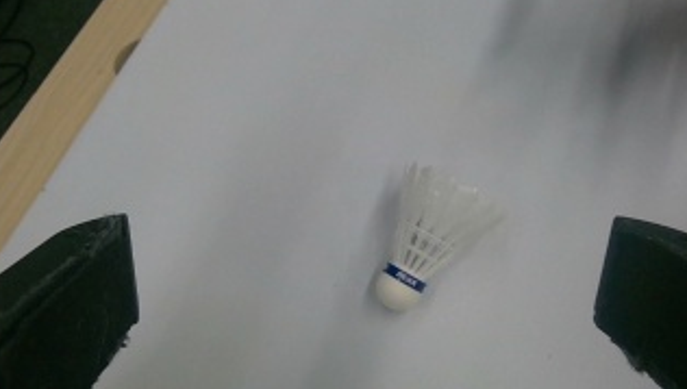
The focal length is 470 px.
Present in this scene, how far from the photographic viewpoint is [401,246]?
27.7 centimetres

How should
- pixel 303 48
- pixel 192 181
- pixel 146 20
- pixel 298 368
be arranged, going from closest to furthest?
pixel 298 368 → pixel 192 181 → pixel 303 48 → pixel 146 20

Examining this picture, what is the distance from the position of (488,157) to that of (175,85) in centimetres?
26.2

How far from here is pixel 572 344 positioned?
0.267 meters

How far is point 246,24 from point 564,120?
10.65 inches

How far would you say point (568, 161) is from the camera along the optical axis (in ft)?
1.033

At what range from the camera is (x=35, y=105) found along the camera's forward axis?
0.432 meters

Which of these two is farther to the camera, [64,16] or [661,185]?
[64,16]

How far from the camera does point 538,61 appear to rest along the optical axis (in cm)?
35.2

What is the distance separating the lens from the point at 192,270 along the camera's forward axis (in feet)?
1.054

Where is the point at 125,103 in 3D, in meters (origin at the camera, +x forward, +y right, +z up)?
(0.397, -0.188, 0.078)

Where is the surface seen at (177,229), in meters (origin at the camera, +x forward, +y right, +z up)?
(0.337, -0.121, -0.025)

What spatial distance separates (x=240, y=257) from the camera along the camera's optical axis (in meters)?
0.320

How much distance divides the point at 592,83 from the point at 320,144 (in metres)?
0.196

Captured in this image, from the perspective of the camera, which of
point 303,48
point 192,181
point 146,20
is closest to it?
point 192,181

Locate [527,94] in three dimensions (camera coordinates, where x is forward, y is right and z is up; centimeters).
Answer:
(34.2, 13.0, 7.1)

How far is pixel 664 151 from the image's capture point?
1.011 ft

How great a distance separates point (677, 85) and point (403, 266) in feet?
0.754

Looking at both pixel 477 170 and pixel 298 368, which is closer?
pixel 298 368

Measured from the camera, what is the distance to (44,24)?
1.469m

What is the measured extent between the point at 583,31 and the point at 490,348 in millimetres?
245

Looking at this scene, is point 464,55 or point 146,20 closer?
point 464,55

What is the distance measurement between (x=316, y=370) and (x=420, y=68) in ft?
0.761
